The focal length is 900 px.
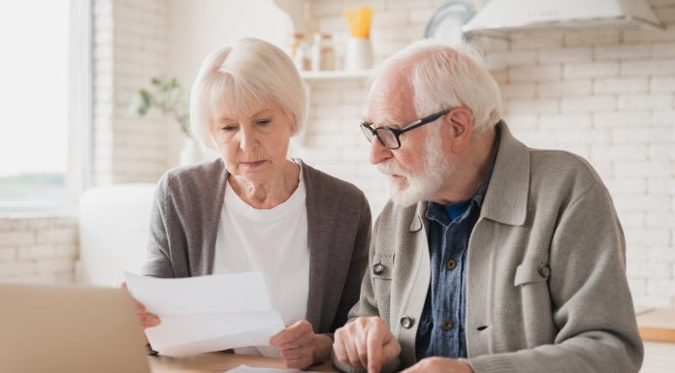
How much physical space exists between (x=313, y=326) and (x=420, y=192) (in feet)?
1.86

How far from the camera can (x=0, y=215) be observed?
443 cm

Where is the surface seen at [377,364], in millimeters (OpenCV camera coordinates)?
(73, 323, 1628)

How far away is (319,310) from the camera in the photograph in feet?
7.14

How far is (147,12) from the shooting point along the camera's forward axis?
520cm

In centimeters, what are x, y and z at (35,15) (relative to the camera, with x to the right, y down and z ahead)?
(-159, -91, 475)

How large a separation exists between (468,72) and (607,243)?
43 cm

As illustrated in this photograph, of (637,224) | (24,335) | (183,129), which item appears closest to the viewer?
(24,335)

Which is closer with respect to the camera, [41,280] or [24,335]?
[24,335]

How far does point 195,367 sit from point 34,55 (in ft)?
11.1

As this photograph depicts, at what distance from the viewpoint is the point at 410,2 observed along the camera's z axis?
465 cm

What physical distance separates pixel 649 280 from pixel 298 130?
243 centimetres

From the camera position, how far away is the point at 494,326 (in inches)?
64.7

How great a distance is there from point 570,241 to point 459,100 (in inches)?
14.4

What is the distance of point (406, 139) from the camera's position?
1771 millimetres

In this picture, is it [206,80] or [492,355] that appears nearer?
[492,355]

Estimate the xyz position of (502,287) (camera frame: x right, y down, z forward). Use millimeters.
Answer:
(300, 183, 1633)

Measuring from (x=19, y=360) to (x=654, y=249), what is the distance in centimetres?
336

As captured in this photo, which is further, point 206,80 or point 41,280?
point 41,280

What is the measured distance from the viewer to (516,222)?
1645 millimetres

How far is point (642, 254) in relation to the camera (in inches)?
162

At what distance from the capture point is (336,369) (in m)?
1.80

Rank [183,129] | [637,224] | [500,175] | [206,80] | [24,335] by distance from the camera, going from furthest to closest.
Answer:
[183,129] → [637,224] → [206,80] → [500,175] → [24,335]
